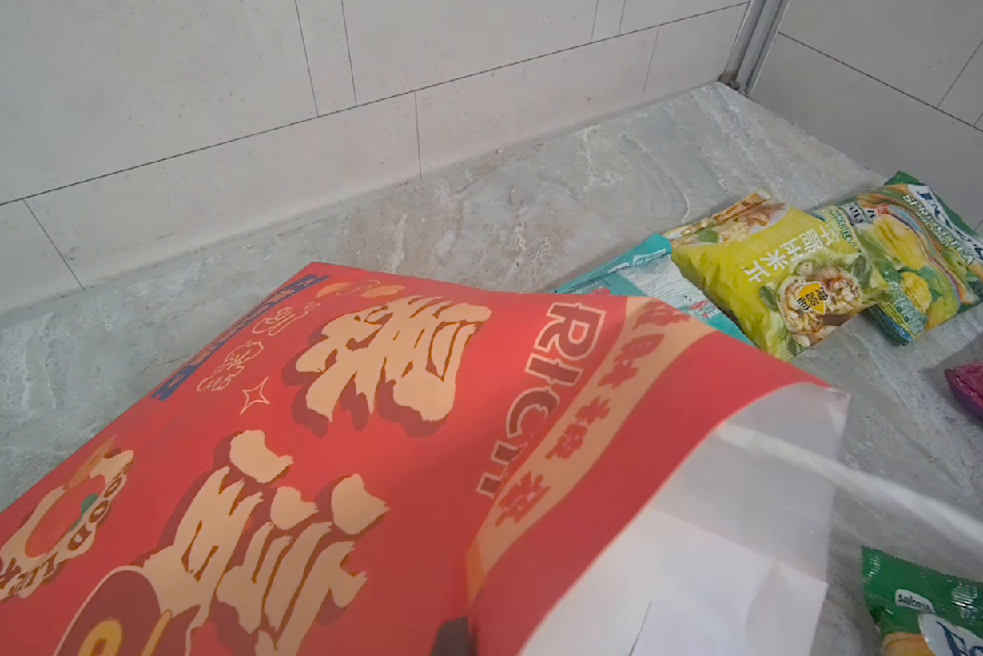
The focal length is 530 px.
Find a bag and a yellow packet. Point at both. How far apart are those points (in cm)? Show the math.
Bag: pixel (942, 267), depth ≈ 44.7 cm
Yellow packet: pixel (777, 267), depth ≈ 42.6 cm
Offset across the image ≈ 15.2 cm
Depth offset = 44.7 - 42.6 = 2.1 cm
Straight-line distance = sqrt(offset across the image^2 + depth offset^2) = sqrt(15.2^2 + 2.1^2) = 15.3 cm
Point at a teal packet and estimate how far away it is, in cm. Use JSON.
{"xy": [638, 274], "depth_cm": 42.9}
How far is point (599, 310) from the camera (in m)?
0.143
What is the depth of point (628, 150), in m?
0.561
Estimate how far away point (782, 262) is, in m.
0.430
